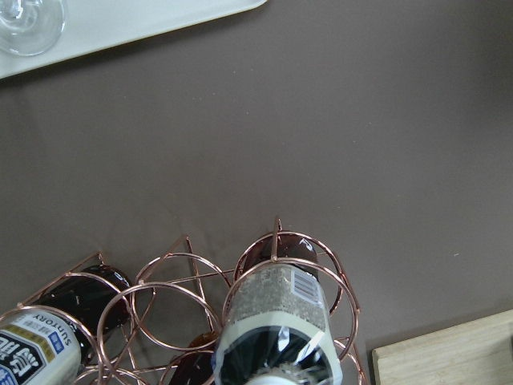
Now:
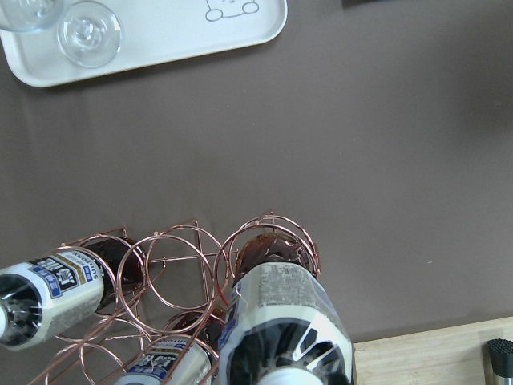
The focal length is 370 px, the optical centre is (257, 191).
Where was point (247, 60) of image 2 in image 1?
[233, 32]
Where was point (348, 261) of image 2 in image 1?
[366, 262]
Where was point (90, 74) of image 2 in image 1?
[29, 66]
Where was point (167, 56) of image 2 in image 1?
[129, 33]
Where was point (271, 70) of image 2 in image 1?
[264, 43]
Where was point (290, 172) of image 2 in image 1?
[295, 168]
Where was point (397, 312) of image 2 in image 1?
[421, 310]
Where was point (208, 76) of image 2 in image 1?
[185, 56]
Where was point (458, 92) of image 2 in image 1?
[488, 56]
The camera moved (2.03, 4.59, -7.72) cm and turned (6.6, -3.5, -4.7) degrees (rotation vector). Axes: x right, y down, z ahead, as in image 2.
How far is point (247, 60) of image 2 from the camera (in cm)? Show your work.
In image 1: (233, 32)
Lens distortion: small
With the camera's turn undone = (233, 32) rotated by (-6.6, 3.5, 4.7) degrees = (267, 80)
Disparity in x = 267 - 247 = 20 px
Pixels from centre = 267 - 257 = 10 px
Depth = (focal length * move right - pixels from centre * move ahead) / disparity = (370 * 2.03 - 10 * (-7.72)) / 20 = (751.1 - (-77.2)) / 20 = 828.3 / 20 = 41.4 cm
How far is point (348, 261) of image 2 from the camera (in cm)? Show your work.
In image 1: (366, 262)
Lens distortion: small
With the camera's turn undone = (366, 262) rotated by (-6.6, 3.5, 4.7) degrees = (387, 320)
Disparity in y = 320 - 261 = 59 px
Pixels from centre = 320 - 191 = 129 px
Depth = (focal length * move down - pixels from centre * move ahead) / disparity = (370 * 4.59 - 129 * (-7.72)) / 59 = (1698.3 - (-995.88)) / 59 = 2694.18 / 59 = 45.7 cm
